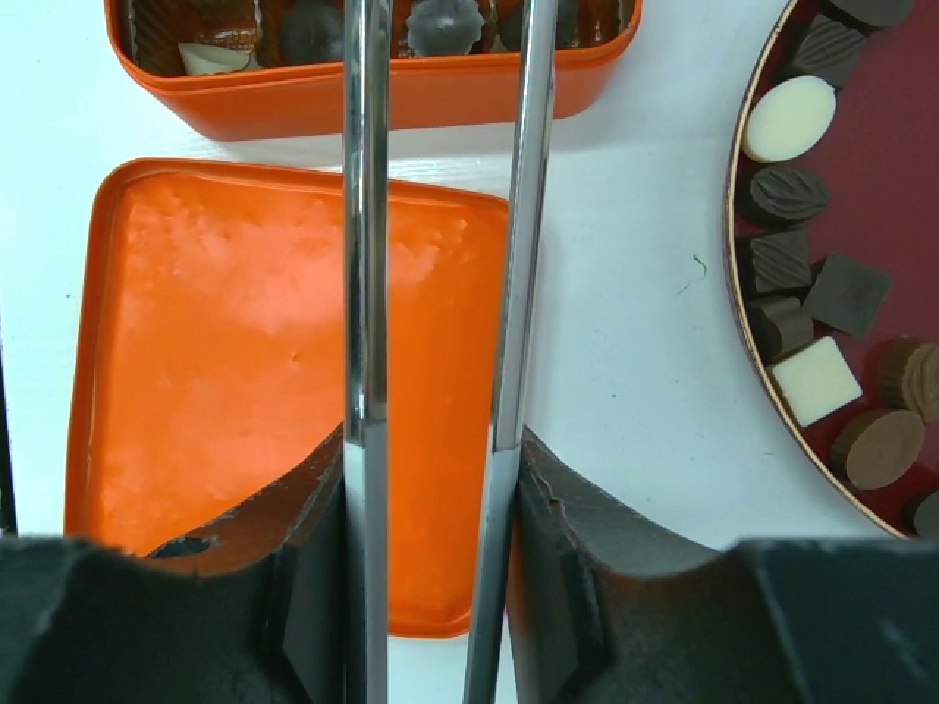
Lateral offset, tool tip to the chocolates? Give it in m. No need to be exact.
Right by 0.16 meters
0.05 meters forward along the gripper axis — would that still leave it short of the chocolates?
Yes
